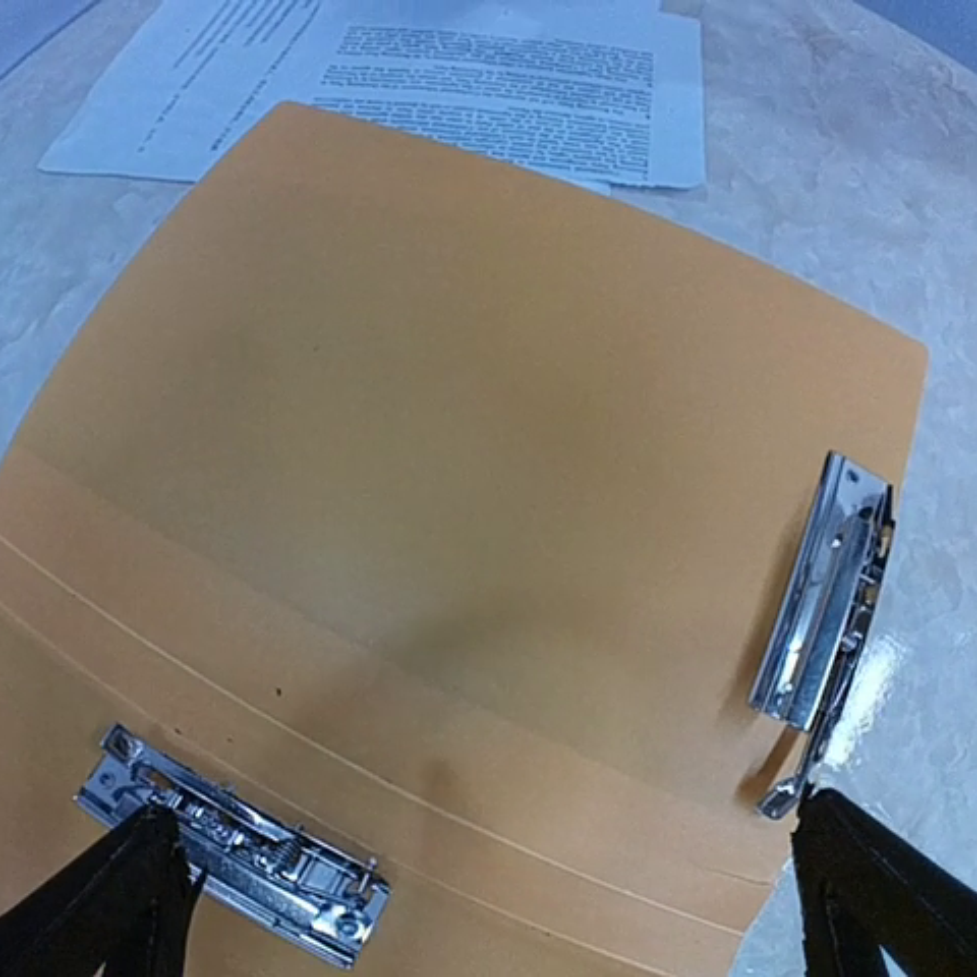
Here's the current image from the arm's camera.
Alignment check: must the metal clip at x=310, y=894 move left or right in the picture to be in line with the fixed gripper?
right
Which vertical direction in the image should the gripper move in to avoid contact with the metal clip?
up
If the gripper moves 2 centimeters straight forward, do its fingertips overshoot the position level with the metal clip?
no
